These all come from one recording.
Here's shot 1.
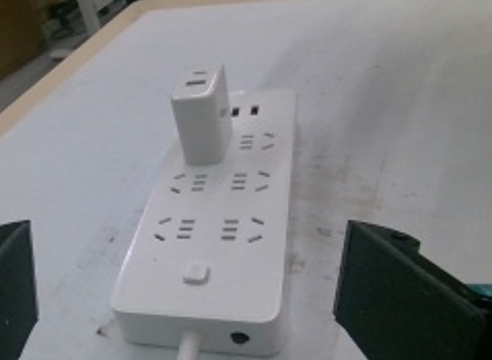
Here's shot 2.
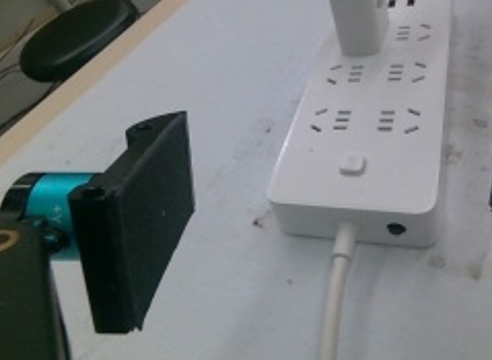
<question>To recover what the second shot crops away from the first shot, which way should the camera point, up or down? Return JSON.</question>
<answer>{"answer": "up"}</answer>
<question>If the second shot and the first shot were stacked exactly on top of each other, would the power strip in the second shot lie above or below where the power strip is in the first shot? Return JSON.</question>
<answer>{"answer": "above"}</answer>
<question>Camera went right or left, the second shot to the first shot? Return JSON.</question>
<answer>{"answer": "right"}</answer>
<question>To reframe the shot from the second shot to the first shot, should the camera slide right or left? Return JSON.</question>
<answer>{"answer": "right"}</answer>
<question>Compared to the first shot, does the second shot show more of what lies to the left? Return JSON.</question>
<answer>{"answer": "yes"}</answer>
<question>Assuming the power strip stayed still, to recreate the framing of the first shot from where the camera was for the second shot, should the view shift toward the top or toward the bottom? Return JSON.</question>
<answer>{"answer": "toward the top"}</answer>
